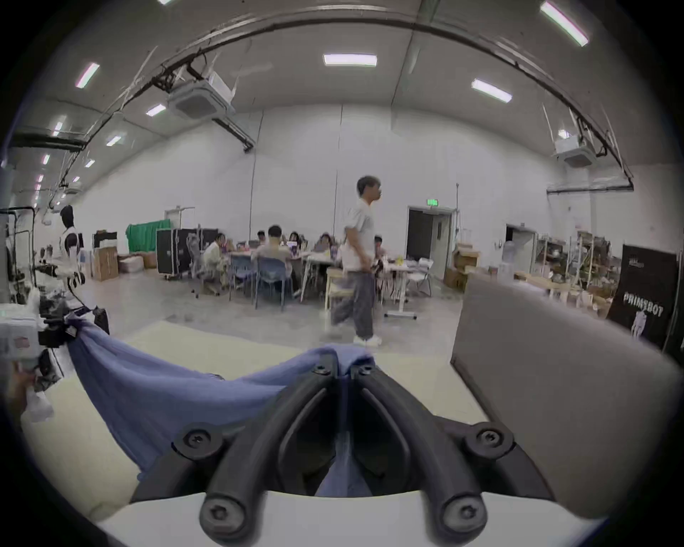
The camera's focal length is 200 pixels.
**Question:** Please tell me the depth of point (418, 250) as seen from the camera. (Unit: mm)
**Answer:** 6330 mm.

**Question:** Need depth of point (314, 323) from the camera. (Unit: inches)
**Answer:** 100.2 in.

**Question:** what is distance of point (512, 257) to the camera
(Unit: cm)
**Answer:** 329.2 cm.

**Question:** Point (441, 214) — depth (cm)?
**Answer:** 575.0 cm.

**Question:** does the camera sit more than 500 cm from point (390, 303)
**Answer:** No.

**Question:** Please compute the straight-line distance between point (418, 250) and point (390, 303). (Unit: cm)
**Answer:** 339.2 cm.

